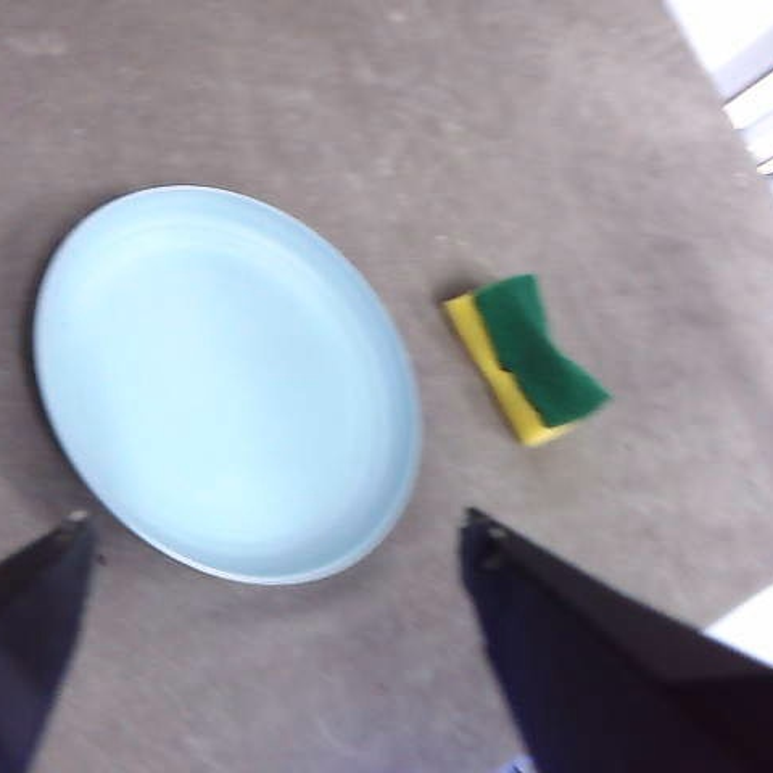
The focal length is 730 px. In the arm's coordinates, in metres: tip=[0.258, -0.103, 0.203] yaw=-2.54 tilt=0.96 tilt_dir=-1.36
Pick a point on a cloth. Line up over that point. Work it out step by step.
Cloth: at (529, 359)
Spot straight below the gripper: (33, 692)
Gap right in the image ≈ 0.262 m
Gap up in the image ≈ 0.202 m
Image right, in the arm's axes = (cos(yaw), sin(yaw)) = (cos(-2.54), sin(-2.54)) = (-0.824, -0.566)
Image up, in the arm's axes = (-sin(yaw), cos(yaw)) = (0.566, -0.824)
Move = gap right · image right + gap up · image up = 0.262 · (-0.824, -0.566) + 0.202 · (0.566, -0.824) = (-0.102, -0.315) m
Goal = tip + move = (0.258, -0.103) + (-0.102, -0.315) = (0.156, -0.418) m
Length of the move = √((-0.102)² + (-0.315)²) = 0.331 m
Lined up before moving (within 0.02 m)? 0.331 ≥ 0.02, so no
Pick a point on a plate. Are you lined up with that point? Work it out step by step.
Plate: at (227, 379)
Spot straight below the gripper: (33, 692)
Gap right in the image ≈ 0.072 m
Gap up in the image ≈ 0.152 m
Image right, in the arm's axes = (cos(yaw), sin(yaw)) = (cos(-2.54), sin(-2.54)) = (-0.824, -0.566)
Image up, in the arm's axes = (-sin(yaw), cos(yaw)) = (0.566, -0.824)
Move = gap right · image right + gap up · image up = 0.072 · (-0.824, -0.566) + 0.152 · (0.566, -0.824) = (0.027, -0.166) m
Goal = tip + move = (0.258, -0.103) + (0.027, -0.166) = (0.285, -0.269) m
Length of the move = √(0.027² + (-0.166)²) = 0.168 m
Lined up (within 0.02 m)? 0.168 ≥ 0.02, so no
